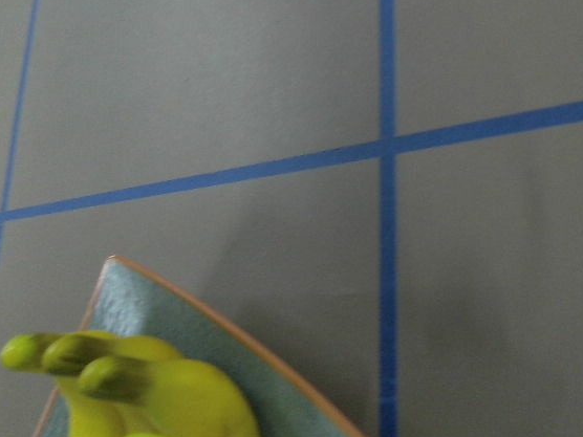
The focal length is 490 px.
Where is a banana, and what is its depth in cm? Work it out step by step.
Pixel: (190, 399)
Edges: (79, 377), (252, 414)
Apparent size = sqrt((252 - 79)^2 + (414 - 377)^2) = 177 px
Real size ≈ 8.0 cm
Depth = focal length * real size / apparent size = 490 * 8.0 / 177 = 22.1 cm
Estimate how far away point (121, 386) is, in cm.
19.5
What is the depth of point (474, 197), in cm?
25.5
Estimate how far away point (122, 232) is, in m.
0.386
